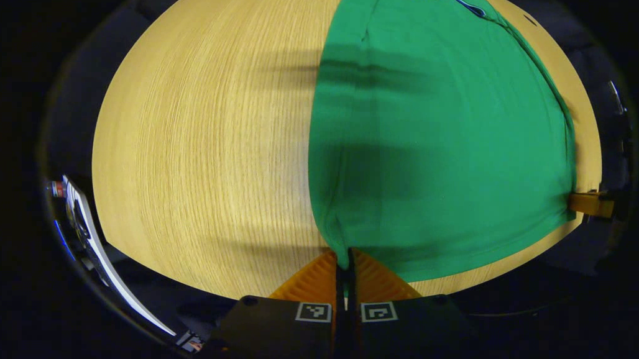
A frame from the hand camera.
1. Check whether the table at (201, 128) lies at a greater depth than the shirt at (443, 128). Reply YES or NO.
YES
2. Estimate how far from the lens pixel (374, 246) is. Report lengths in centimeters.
Approximately 17.4 cm.
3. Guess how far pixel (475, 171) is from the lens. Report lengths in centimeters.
Approximately 15.8 cm.
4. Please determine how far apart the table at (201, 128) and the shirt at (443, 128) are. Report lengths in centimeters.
Around 25.3 cm.
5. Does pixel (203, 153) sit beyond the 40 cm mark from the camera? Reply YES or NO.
NO
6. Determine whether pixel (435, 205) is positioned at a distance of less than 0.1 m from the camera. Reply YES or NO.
NO
